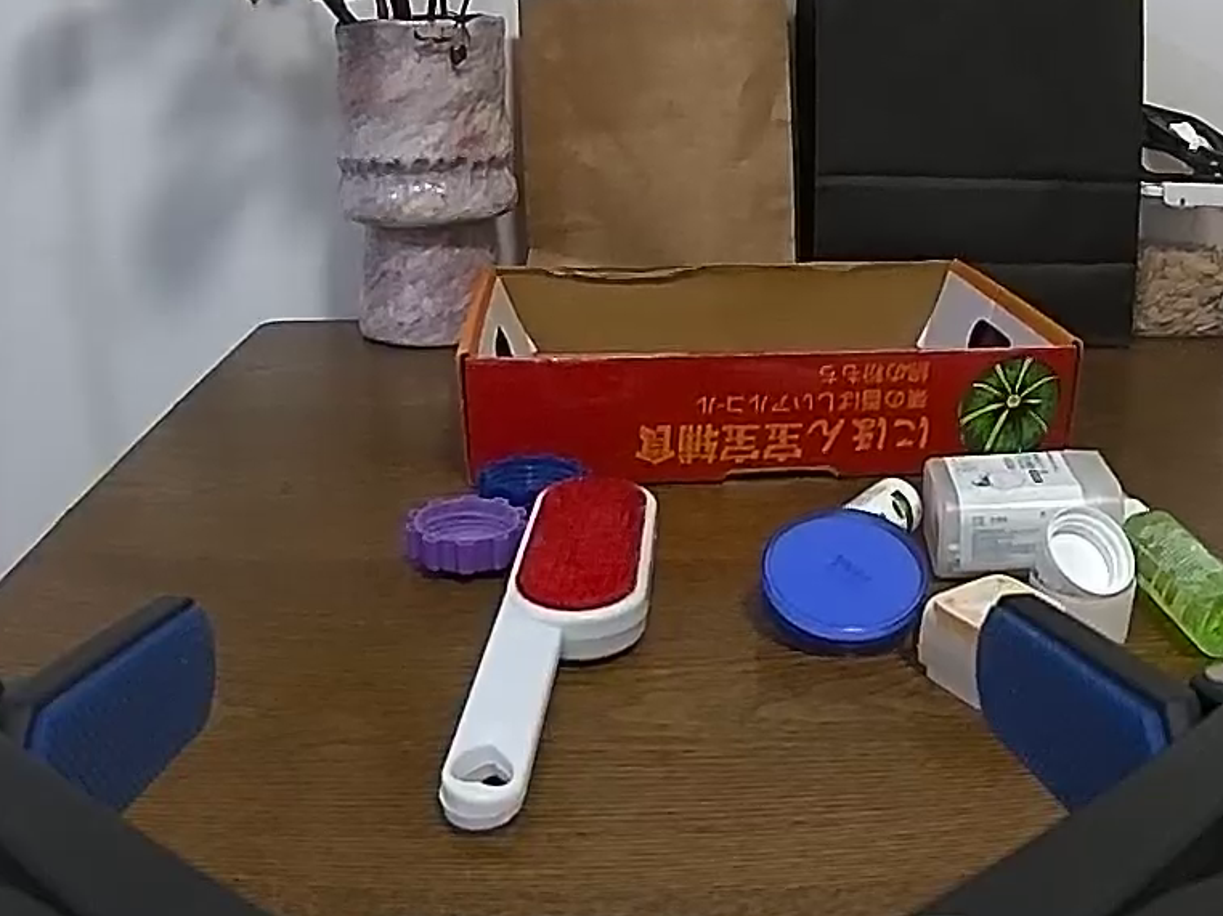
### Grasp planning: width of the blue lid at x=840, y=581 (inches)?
I'd estimate 2.7 in.

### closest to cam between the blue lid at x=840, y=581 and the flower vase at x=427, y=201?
I'd say the blue lid.

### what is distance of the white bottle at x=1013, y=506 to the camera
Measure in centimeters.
Looks like 48.0 cm.

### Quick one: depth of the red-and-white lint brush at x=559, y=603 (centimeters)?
I'd estimate 43.3 cm.

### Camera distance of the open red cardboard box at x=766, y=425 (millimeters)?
Roughly 603 mm.

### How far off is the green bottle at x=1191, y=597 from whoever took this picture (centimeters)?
Maybe 42.2 cm.

